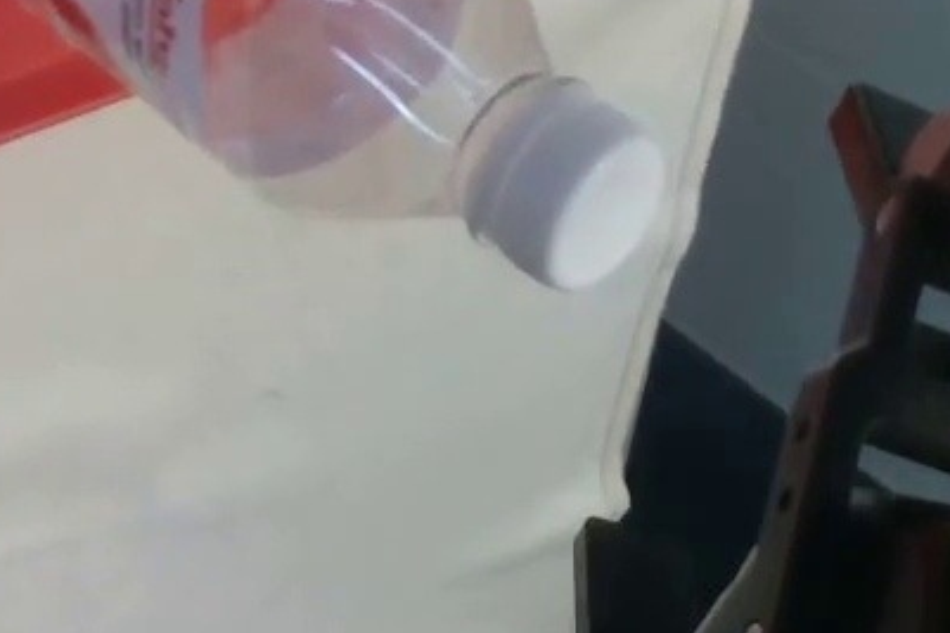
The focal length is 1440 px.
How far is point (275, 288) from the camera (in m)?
0.567
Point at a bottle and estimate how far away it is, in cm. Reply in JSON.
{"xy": [366, 77], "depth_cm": 24.9}
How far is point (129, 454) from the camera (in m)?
0.563
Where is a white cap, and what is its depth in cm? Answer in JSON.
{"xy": [565, 190], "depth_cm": 23.9}
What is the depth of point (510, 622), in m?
0.948
